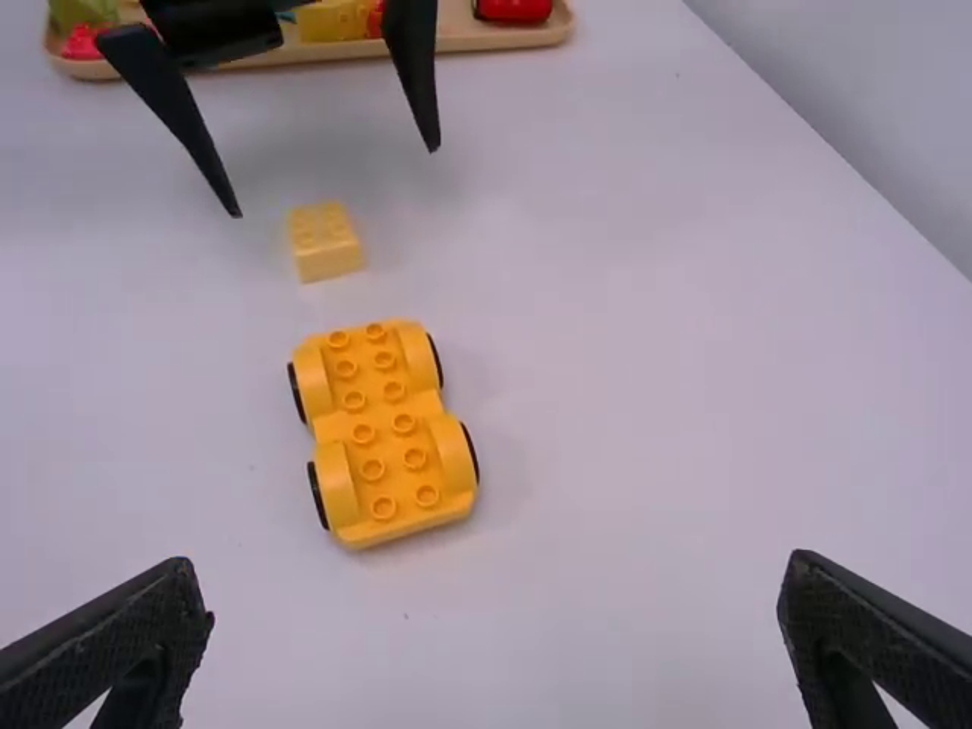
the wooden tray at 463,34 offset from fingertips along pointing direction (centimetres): 43.4
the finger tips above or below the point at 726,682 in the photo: above
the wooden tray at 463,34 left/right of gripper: left
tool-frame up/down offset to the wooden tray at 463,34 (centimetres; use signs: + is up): 10.6
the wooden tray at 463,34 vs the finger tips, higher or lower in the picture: higher
